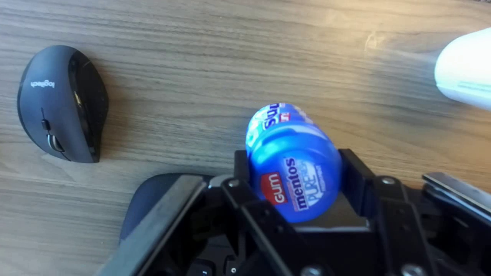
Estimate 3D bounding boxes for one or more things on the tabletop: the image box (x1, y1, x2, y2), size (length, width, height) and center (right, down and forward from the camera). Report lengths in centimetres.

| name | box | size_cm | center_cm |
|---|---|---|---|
| black computer mouse | [17, 45, 109, 163] | [9.9, 6.3, 3.8] | [-15.9, -2.9, 24.9] |

